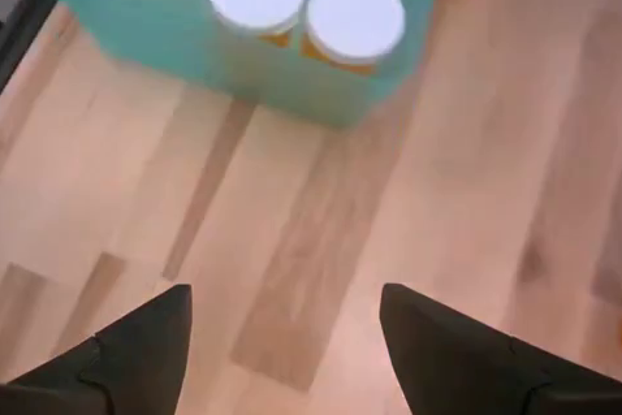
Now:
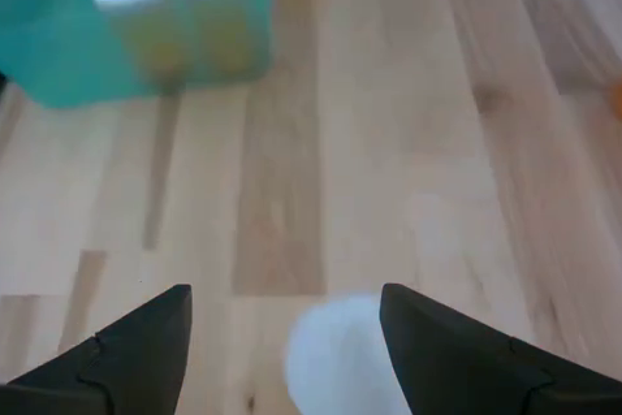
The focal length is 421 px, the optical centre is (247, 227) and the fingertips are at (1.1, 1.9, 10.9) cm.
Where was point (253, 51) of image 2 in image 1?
[347, 112]
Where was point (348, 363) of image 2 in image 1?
out of view
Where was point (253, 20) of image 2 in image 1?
[363, 97]
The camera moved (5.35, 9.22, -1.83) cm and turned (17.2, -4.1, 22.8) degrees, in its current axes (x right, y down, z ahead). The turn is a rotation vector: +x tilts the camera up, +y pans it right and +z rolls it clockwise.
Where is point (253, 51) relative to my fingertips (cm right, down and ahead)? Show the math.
In image 1: (347, 112)
Lens distortion: small
Corrected for the turn = (347, 112) rotated by (-17.2, 4.1, -22.8) degrees = (347, 203)
Parallax in y = 203 − 51 = 152 px
Pixels from centre = 203 − 227 = -24 px
Depth = (focal length × move down − pixels from centre × move ahead) ÷ parallax = (421 × 9.22 − (-24) × (-1.83)) ÷ 152 = (3881.62 − 43.92) ÷ 152 = 3837.7 ÷ 152 = 25.2 cm
Right of the camera = (x − centre x) × depth ÷ focal length = (253 − 247) × 25.2 ÷ 421 = 0.4 cm
Down from the camera = (y − centre y) × depth ÷ focal length = (51 − 227) × 25.2 ÷ 421 = -10.5 cm
Offset = (right, down, depth) − fingertips = (0.4, -10.5, 25.2) − (1.1, 1.9, 10.9) = (-0.7, -12.4, 14.3) cm
Is that point where the fingertips would close? no
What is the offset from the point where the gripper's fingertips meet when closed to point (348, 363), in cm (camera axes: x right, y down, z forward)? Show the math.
In image 1: out of view, so can't triangulate
Depth by eye ≈ 12.1 cm
Right of the camera = (x − centre x) × depth ÷ focal length = (348 − 247) × 12.1 ÷ 421 = 2.9 cm
Down from the camera = (y − centre y) × depth ÷ focal length = (363 − 227) × 12.1 ÷ 421 = 3.9 cm
Offset = (right, down, depth) − fingertips = (2.9, 3.9, 12.1) − (1.1, 1.9, 10.9) = (1.8, 2.0, 1.2) cm
Is that point where the fingertips would close? no
